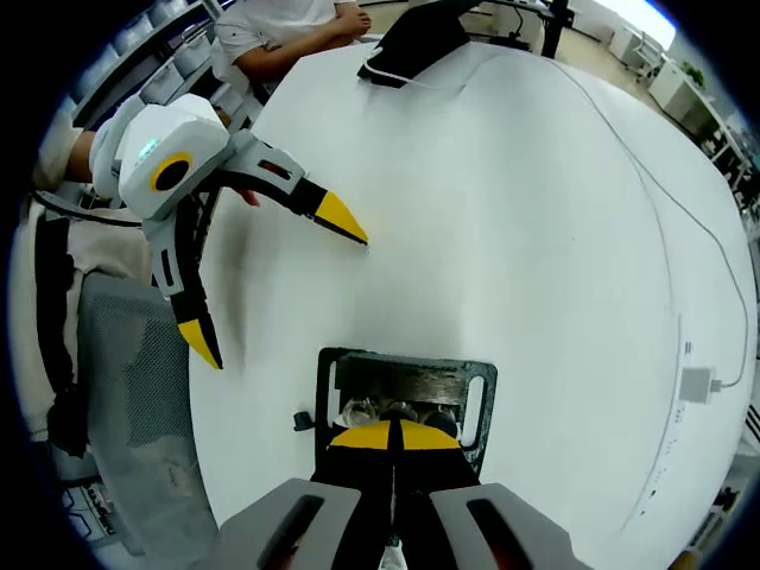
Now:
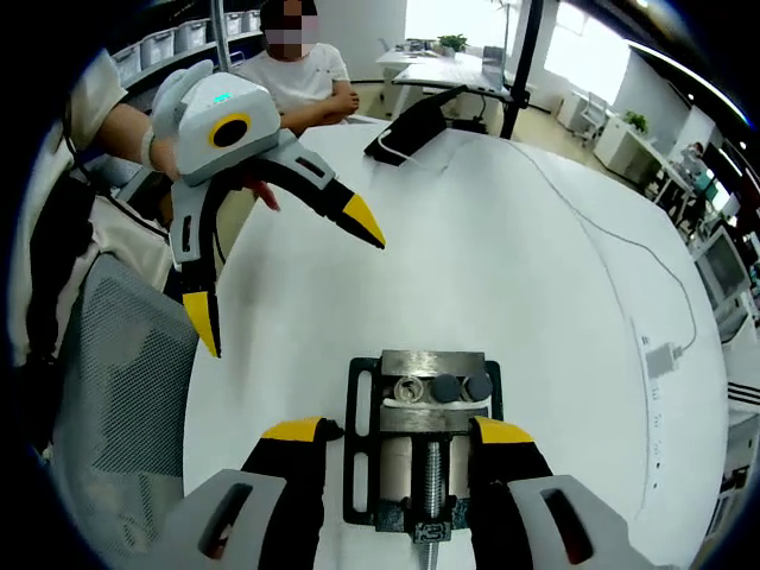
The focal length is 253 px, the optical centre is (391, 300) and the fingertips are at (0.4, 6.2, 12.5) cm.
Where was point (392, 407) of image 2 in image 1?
[345, 425]
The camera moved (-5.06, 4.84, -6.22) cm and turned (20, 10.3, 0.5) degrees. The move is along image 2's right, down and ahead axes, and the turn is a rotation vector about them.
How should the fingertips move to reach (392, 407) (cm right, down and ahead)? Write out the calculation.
In image 1: (345, 425)
Lens distortion: small
Without the rotation = (345, 425) rotated by (-20, -10.3, -0.5) degrees = (275, 580)
Shift in y = 580 - 407 = 173 px
Pixels from centre = 580 - 300 = 280 px
Depth = (focal length * move down - pixels from centre * move ahead) / shift = (253 * 4.84 - 280 * (-6.22)) / 173 = (1224.52 - (-1741.6)) / 173 = 2966.12 / 173 = 17.1 cm
Right of the camera ≈ 0.0 cm
Down from the camera ≈ 7.7 cm
From the fingertips = (right, down, depth) - fingertips = (0.0, 7.7, 17.1) - (0.4, 6.2, 12.5) = (-0.4, 1.5, 4.6) cm
Would closing now pinch that exact spot? no
